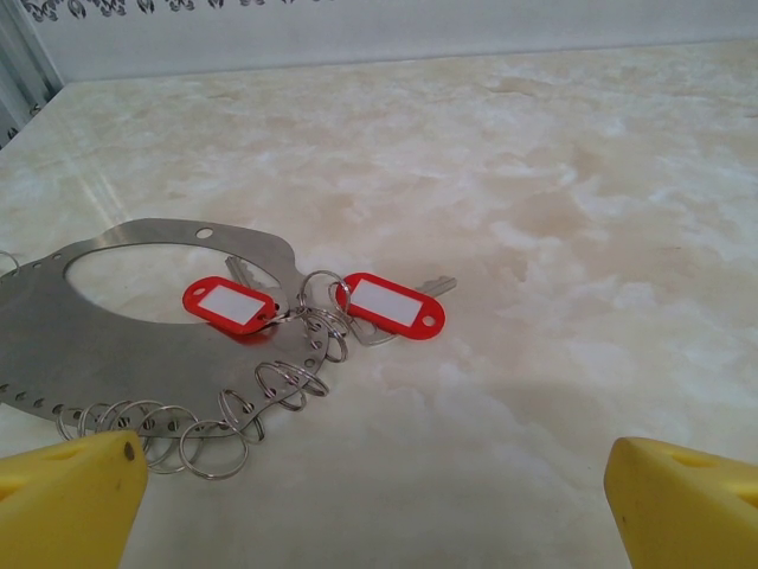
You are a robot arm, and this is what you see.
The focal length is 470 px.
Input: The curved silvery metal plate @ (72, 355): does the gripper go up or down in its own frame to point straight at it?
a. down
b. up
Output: a
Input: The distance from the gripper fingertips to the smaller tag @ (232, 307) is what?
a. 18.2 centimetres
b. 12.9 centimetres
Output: b
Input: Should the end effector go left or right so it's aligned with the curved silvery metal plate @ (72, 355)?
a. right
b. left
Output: b
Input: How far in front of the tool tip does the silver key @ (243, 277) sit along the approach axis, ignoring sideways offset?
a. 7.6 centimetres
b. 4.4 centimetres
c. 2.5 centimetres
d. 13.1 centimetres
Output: d
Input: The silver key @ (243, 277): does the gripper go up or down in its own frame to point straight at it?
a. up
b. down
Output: b
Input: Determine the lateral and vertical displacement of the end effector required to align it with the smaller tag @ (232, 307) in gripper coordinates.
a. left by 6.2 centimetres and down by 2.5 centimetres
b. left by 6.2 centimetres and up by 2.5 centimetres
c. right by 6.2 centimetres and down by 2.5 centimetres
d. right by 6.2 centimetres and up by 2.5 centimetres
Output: a
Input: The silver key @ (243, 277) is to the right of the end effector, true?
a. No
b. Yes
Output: a
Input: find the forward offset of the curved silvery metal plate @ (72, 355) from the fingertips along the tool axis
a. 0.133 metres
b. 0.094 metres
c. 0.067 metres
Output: b
